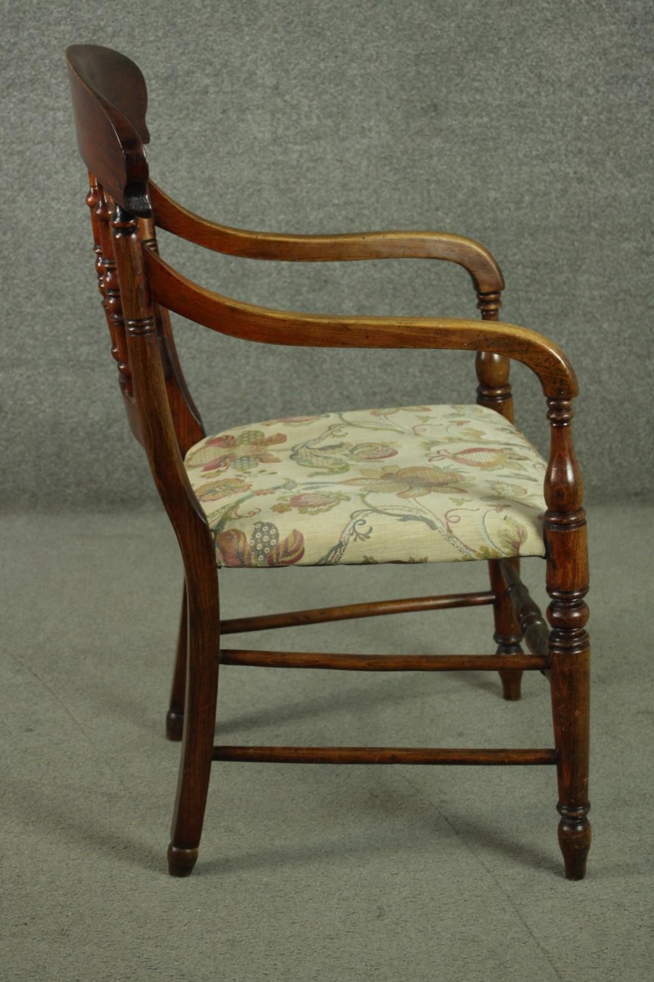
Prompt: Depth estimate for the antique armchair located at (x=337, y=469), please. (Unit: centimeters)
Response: 220.4 centimeters

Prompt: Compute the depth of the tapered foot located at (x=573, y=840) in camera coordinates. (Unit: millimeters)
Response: 2147 millimeters

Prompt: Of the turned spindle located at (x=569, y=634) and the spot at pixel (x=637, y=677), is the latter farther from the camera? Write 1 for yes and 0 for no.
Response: 1

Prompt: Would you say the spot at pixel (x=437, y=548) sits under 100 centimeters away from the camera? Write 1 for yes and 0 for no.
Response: 0

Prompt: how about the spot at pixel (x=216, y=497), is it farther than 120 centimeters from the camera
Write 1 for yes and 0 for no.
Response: 1

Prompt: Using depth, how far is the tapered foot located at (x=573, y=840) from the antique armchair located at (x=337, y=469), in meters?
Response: 0.529 meters

